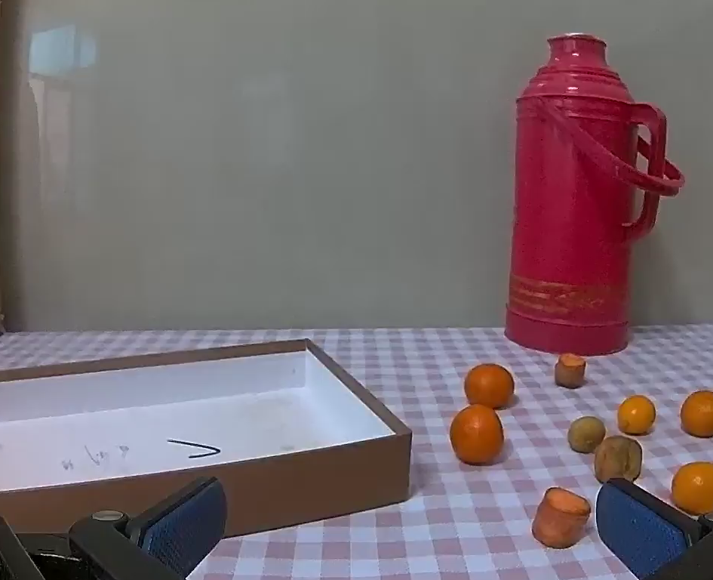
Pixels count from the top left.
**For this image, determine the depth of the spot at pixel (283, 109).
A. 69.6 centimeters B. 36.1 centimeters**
A

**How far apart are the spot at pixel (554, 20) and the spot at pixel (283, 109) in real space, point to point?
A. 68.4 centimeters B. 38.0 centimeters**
B

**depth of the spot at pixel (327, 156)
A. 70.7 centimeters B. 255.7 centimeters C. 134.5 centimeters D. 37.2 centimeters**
A

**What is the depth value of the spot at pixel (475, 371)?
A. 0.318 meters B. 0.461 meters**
B

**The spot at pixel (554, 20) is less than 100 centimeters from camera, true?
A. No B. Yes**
B

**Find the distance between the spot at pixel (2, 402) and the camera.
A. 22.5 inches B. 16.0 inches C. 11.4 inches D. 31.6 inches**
B

